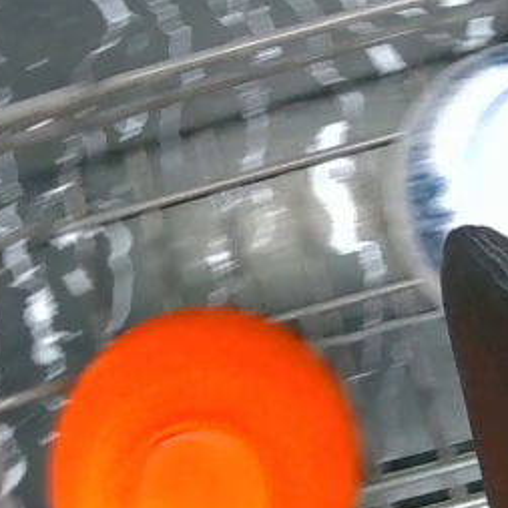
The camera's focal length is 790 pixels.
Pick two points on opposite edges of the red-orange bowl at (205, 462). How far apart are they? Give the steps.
Physical size ≈ 10.5 cm
Edges: (49, 466), (362, 466)
Apparent size = 362 − 49 = 313 px
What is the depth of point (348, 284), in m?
0.312
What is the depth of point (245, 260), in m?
0.317
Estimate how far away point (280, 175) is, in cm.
32.0
